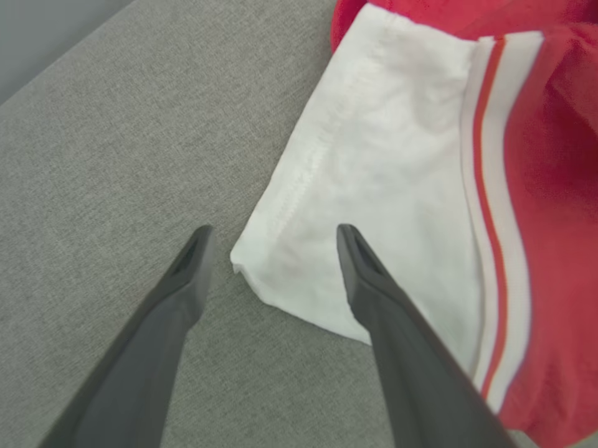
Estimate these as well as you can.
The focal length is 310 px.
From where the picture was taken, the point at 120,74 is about 6.1 inches away.
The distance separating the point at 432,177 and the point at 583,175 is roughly 2.4 inches.
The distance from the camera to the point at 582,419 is 5.0 inches.
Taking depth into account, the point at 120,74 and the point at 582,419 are 10.5 inches apart.
